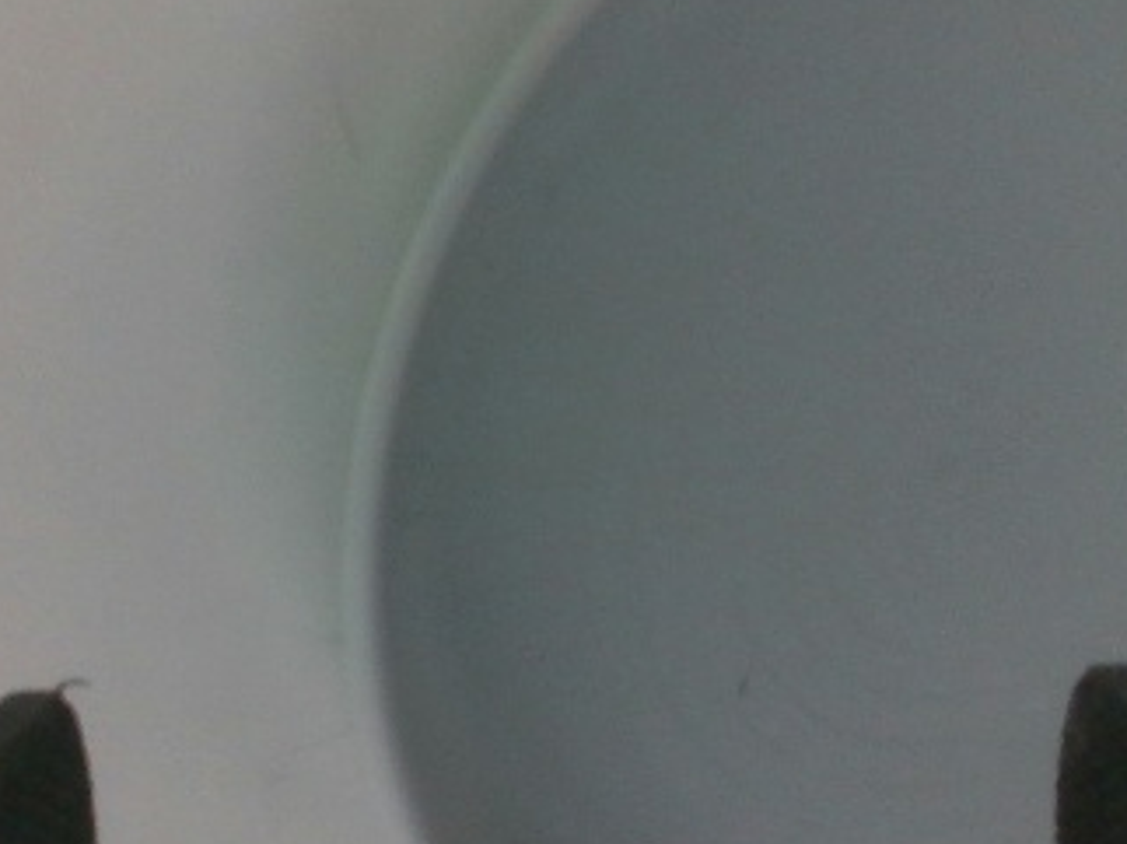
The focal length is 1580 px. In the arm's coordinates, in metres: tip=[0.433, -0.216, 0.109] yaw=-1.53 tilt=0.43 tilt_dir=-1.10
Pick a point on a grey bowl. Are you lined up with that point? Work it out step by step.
Grey bowl: at (939, 429)
Spot straight below the gripper: (293, 510)
Gap right in the image: about 0.094 m
Gap up in the image: about -0.001 m
Image right, in the arm's axes = (cos(yaw), sin(yaw)) = (cos(-1.53), sin(-1.53)) = (0.041, -0.999)
Image up, in the arm's axes = (-sin(yaw), cos(yaw)) = (0.999, 0.041)
Move = gap right * image right + gap up * image up = 0.094 * (0.041, -0.999) + (-0.001) * (0.999, 0.041) = (0.003, -0.094) m
Goal = tip + move = (0.433, -0.216) + (0.003, -0.094) = (0.436, -0.310) m
Distance to move = sqrt(0.003^2 + (-0.094)^2) = 0.094 m
Lined up (within 0.02 m)? 0.094 >= 0.02, so no
